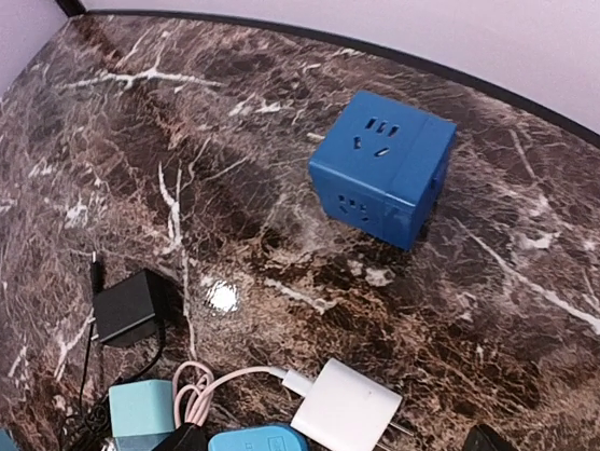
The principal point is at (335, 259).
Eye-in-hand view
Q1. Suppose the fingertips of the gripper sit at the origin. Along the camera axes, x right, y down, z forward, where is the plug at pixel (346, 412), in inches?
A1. [0.2, 0.9, 3.0]

